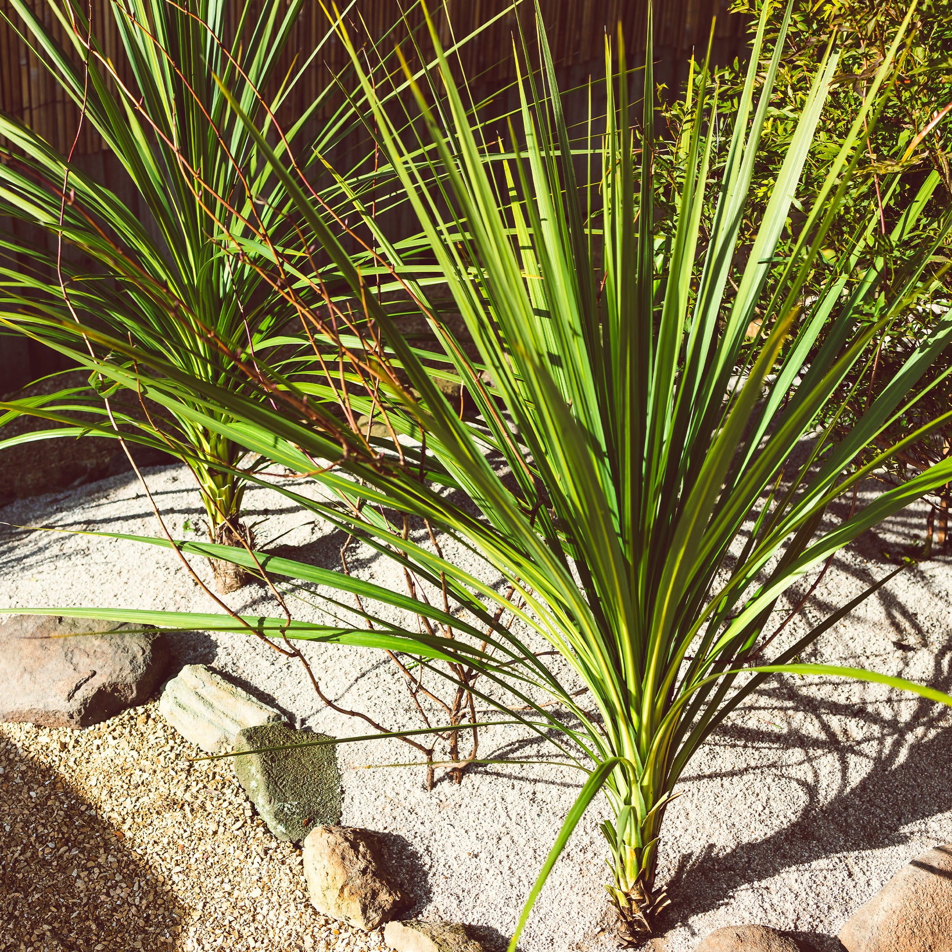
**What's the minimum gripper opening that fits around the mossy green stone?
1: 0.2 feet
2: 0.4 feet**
2

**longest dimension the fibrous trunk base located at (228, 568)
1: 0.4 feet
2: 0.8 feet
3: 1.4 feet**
1

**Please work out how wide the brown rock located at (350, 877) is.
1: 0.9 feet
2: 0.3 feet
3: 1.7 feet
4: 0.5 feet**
4

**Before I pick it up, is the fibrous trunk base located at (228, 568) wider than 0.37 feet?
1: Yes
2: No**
2

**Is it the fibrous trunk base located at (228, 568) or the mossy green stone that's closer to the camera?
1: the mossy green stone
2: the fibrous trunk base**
1

